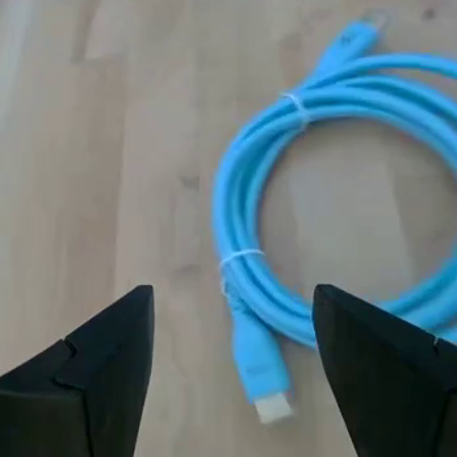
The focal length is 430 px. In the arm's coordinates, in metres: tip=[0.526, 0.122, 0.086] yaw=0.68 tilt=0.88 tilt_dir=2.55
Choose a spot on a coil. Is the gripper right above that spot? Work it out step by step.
Coil: pixel (386, 193)
Spot straight below the gripper: (280, 353)
Gap right in the image ≈ 0.054 m
Gap up in the image ≈ 0.067 m
Image right, in the arm's axes = (cos(yaw), sin(yaw)) = (cos(0.68), sin(0.68)) = (0.778, 0.629)
Image up, in the arm's axes = (-sin(yaw), cos(yaw)) = (-0.629, 0.778)
Move = gap right × image right + gap up × image up = 0.054 × (0.778, 0.629) + 0.067 × (-0.629, 0.778) = (0.000, 0.086) m
New position = tip + move = (0.526, 0.122) + (0.000, 0.086) = (0.526, 0.208) m
Length of the move = √(0.000² + 0.086²) = 0.086 m
Lined up (within 0.02 m)? 0.086 ≥ 0.02, so no
